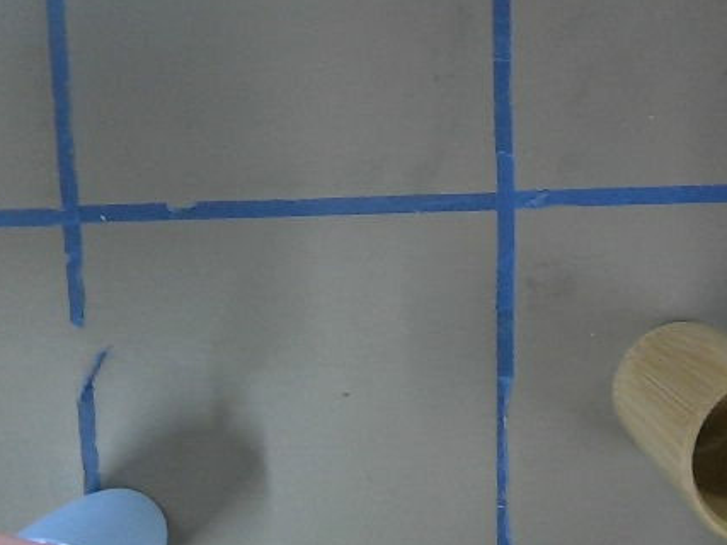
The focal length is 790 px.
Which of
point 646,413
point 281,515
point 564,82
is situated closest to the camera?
point 646,413

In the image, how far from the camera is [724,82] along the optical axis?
1.396 feet

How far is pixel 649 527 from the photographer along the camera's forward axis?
449mm

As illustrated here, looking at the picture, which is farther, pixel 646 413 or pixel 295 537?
pixel 295 537

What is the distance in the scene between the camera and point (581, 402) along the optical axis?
1.464 ft

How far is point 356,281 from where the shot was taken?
45.1 centimetres

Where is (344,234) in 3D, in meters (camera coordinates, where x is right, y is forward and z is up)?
(-0.010, 0.450, 0.021)

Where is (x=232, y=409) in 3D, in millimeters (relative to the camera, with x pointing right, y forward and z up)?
(-76, 464, -80)

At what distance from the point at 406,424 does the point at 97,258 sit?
199 mm

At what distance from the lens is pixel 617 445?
44.7 cm

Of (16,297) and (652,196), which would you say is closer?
(652,196)

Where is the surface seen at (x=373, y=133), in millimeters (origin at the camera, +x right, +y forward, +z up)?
(6, 444, 76)

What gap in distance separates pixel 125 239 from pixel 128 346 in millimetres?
61

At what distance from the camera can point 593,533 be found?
45.3 cm

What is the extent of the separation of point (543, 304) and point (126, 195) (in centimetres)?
24.2

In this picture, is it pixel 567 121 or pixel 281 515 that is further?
pixel 281 515

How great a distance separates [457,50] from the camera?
1.431 feet

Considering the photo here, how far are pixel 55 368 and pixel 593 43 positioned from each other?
13.93 inches

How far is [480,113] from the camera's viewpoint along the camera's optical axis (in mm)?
438

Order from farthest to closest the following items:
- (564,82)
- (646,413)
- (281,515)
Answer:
1. (281,515)
2. (564,82)
3. (646,413)

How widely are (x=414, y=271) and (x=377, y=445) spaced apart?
0.341 ft

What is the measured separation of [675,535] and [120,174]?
382 mm

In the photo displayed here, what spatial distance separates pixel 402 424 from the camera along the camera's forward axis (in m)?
0.46
